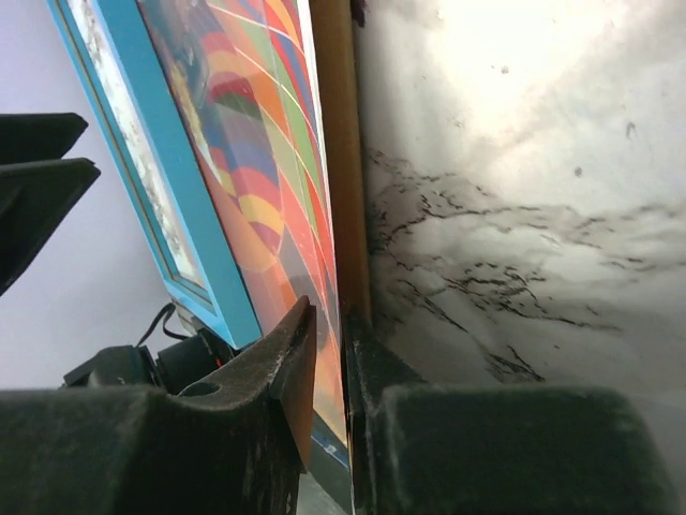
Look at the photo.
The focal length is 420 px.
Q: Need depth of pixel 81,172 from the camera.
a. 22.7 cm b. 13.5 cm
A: a.
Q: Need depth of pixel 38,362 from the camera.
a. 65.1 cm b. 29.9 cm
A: a.
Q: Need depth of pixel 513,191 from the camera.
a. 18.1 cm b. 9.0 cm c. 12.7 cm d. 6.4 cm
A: b.
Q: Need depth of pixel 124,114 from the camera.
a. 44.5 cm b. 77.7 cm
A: a.
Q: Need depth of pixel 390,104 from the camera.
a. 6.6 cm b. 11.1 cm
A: b.
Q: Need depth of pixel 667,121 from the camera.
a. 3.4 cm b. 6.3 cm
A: b.
